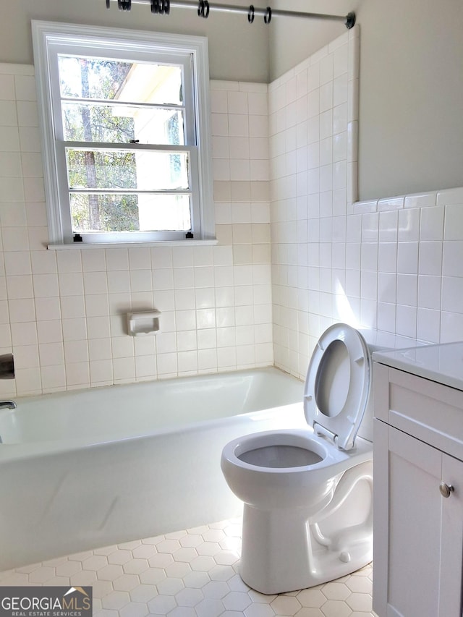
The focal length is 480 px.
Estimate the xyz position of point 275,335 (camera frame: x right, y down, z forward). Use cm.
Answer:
(28, 17, 297)

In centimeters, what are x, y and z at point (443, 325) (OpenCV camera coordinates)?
(72, 6, 163)

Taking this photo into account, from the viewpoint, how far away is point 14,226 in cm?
244

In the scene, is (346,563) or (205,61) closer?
(346,563)

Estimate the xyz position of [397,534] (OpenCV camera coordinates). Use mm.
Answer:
(441, 600, 1275)

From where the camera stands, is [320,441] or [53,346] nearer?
[320,441]

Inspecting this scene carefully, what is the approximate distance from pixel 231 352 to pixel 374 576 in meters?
1.68

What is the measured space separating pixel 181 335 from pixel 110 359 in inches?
16.5

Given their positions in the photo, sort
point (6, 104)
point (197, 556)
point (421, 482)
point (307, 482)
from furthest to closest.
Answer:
point (6, 104)
point (197, 556)
point (307, 482)
point (421, 482)

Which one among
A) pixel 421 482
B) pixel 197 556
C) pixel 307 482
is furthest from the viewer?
pixel 197 556

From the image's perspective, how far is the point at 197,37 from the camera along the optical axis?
262cm

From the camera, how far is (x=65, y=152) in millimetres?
2512

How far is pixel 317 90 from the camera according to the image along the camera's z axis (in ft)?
7.55

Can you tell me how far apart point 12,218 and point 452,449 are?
7.34ft

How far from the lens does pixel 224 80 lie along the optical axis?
2.72m

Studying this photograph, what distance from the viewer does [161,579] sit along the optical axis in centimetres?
181

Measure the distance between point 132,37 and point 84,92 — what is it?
15.0 inches

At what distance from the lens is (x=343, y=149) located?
213 centimetres

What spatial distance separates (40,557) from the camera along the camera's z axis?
6.33 ft

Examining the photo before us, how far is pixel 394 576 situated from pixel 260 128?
93.1 inches

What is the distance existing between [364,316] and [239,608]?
1211mm

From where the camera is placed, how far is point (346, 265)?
217cm
